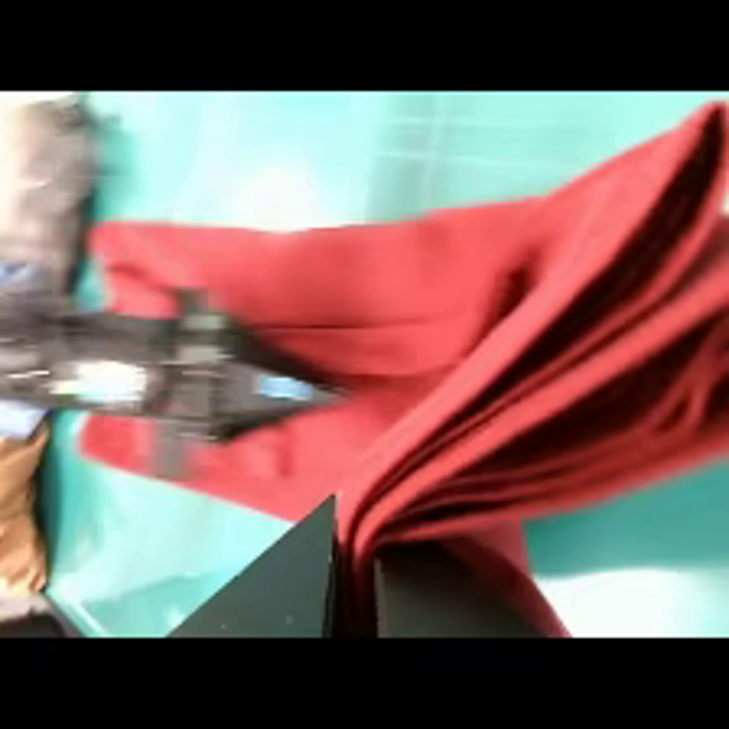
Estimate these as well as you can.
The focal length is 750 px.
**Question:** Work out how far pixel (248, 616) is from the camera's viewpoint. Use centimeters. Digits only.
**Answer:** 11.0

